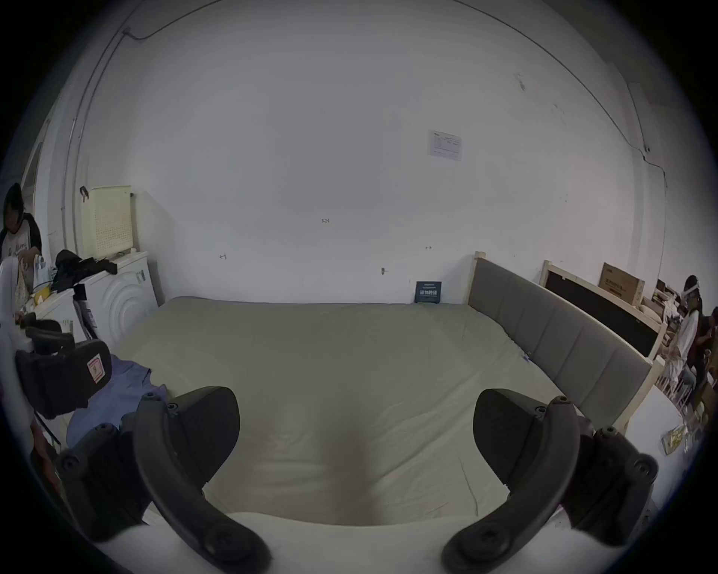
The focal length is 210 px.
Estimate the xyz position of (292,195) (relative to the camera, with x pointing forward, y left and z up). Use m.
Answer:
(1.048, 0.359, 0.498)

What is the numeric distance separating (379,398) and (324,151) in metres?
1.163

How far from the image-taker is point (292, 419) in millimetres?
497

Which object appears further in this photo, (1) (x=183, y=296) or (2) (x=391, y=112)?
(1) (x=183, y=296)

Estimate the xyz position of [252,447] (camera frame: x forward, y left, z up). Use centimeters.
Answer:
(38.9, 26.9, -40.2)

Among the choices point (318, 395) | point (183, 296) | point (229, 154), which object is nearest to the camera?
point (318, 395)

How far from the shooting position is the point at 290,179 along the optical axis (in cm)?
101.3

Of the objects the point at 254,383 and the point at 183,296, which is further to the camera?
the point at 183,296

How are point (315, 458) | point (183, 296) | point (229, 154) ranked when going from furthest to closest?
1. point (183, 296)
2. point (229, 154)
3. point (315, 458)

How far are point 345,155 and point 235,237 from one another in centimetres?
77.6

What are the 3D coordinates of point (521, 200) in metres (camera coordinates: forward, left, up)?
(1.137, -1.159, 0.622)

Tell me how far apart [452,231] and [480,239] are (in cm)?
22.5

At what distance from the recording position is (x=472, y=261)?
125.8 cm

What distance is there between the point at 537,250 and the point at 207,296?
2475 millimetres

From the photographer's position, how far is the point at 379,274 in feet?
4.107

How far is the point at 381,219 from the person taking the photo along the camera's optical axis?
1140mm

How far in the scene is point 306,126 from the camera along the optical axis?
0.910 meters

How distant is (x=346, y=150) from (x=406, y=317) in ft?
3.136

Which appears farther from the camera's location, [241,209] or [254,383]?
[241,209]

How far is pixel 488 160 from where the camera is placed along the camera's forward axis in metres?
1.036

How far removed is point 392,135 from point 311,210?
62.2 cm

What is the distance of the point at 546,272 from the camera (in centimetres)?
134.3

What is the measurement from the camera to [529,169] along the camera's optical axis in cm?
105.4
